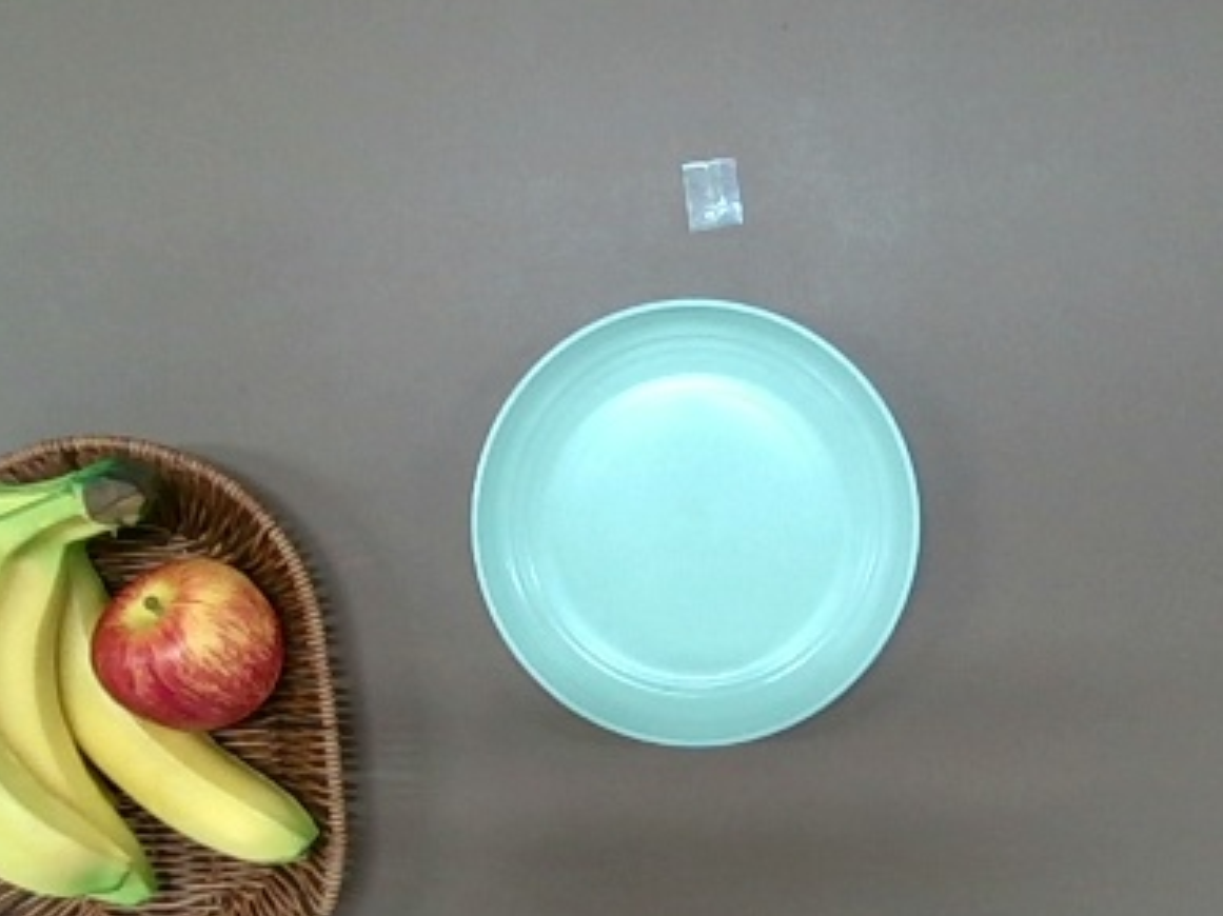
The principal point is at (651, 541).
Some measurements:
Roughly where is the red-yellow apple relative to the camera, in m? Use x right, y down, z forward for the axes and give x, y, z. (-0.194, 0.041, 0.511)
